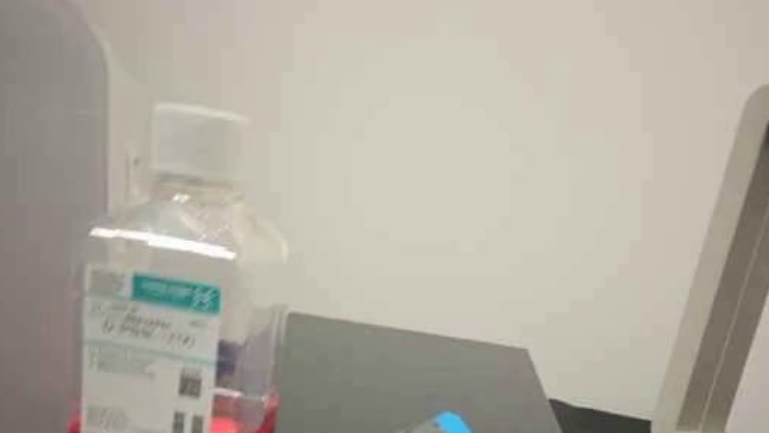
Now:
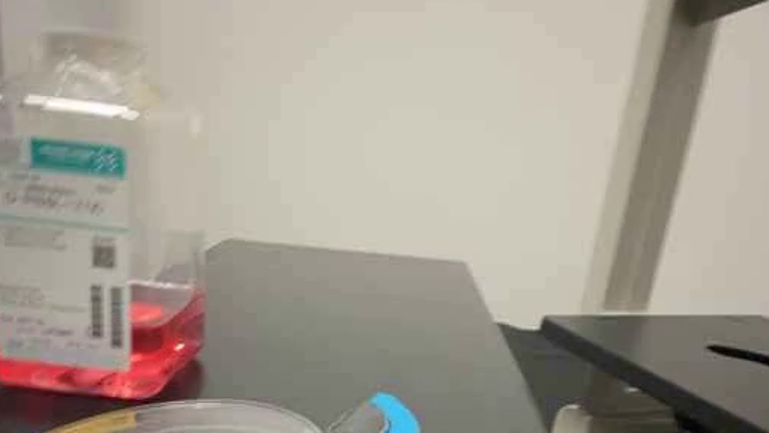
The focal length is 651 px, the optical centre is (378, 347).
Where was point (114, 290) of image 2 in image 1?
[196, 419]
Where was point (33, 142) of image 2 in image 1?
[136, 276]
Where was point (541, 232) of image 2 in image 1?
[599, 306]
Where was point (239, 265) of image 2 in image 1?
[302, 344]
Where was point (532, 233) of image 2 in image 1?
[590, 307]
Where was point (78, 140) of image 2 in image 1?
[178, 278]
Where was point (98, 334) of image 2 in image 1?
out of view
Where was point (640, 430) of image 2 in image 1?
out of view
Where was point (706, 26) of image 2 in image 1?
out of view
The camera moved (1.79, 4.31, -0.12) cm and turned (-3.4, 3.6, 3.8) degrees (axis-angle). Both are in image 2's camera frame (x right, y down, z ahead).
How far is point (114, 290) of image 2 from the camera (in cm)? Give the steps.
Match in image 1: (196, 419)
Lens distortion: small
With the camera's turn undone = (196, 419) rotated by (3.4, -3.6, -3.8) degrees = (156, 395)
Disparity in y = 395 - 290 = 105 px
Pixels from centre = 395 - 347 = 48 px
Depth = (focal length * move down - pixels from centre * move ahead) / disparity = (651 * 4.31 - 48 * (-0.12)) / 105 = (2805.81 - (-5.76)) / 105 = 2811.57 / 105 = 26.8 cm
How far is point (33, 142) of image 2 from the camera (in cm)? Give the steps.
Match in image 1: (136, 276)
Lens distortion: small
With the camera's turn undone = (136, 276) rotated by (3.4, -3.6, -3.8) degrees = (81, 252)
Disparity in y = 252 - 142 = 110 px
Pixels from centre = 252 - 347 = -95 px
Depth = (focal length * move down - pixels from centre * move ahead) / disparity = (651 * 4.31 - (-95) * (-0.12)) / 110 = (2805.81 - 11.4) / 110 = 2794.41 / 110 = 25.4 cm
